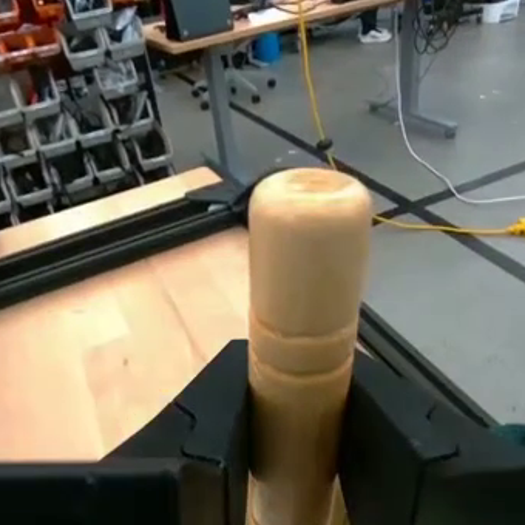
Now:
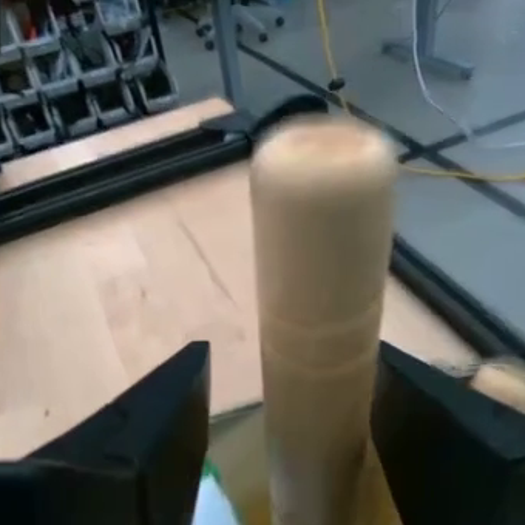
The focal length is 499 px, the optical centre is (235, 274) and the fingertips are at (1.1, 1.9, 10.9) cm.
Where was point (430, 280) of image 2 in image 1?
[390, 345]
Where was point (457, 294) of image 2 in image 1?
[413, 357]
